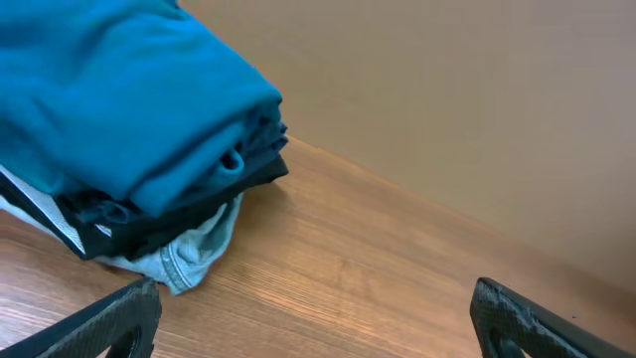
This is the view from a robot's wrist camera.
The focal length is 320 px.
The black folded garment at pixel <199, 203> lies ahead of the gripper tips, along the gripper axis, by 0.16 metres.
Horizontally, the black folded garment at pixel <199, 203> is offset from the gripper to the left.
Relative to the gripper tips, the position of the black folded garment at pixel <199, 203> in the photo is higher.
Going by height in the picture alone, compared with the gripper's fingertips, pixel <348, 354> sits lower.
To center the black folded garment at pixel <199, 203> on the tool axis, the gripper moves 0.10 metres left and 0.06 metres down.
